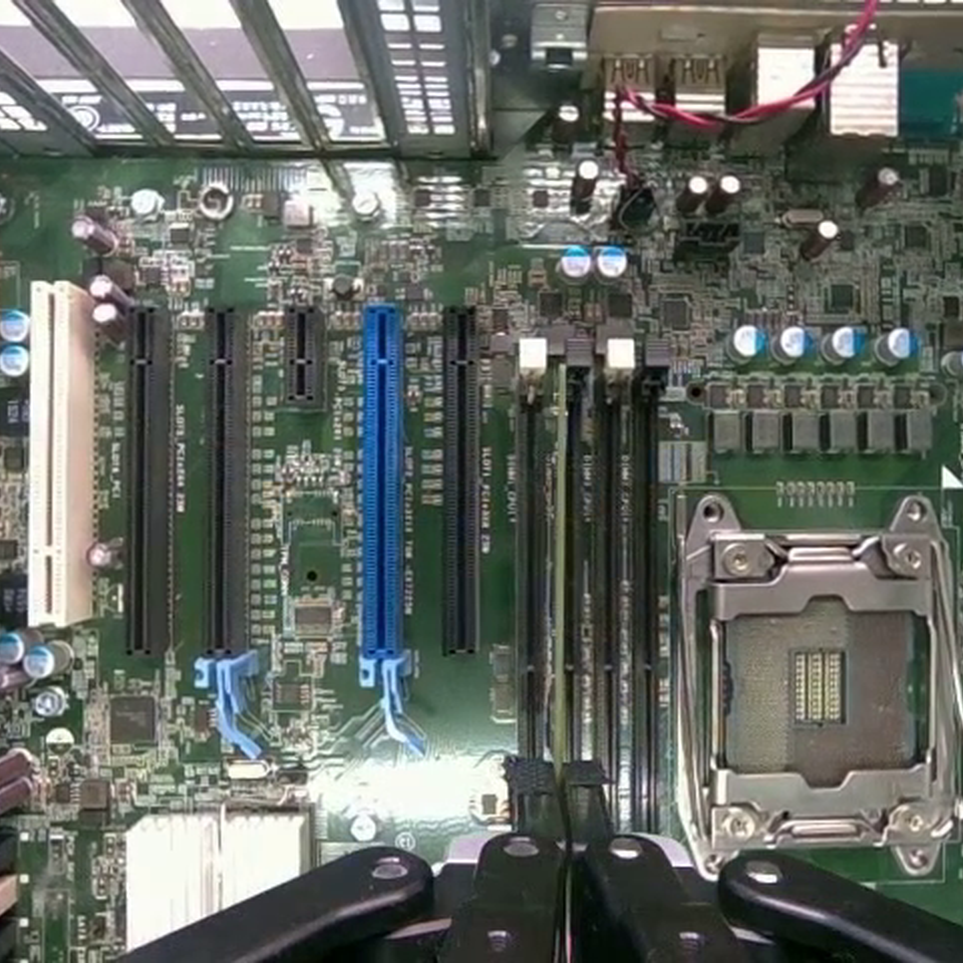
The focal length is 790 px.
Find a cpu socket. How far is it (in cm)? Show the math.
Location: (825, 733)
Opposite edges: (827, 532), (827, 845)
Apparent size = 845 - 532 = 313 px
True size ≈ 8.3 cm
Distance from the camera = focal length * true size / apparent size = 790 * 8.3 / 313 = 20.9 cm
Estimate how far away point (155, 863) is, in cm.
19.8
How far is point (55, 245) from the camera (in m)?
0.209
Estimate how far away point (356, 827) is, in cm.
20.9
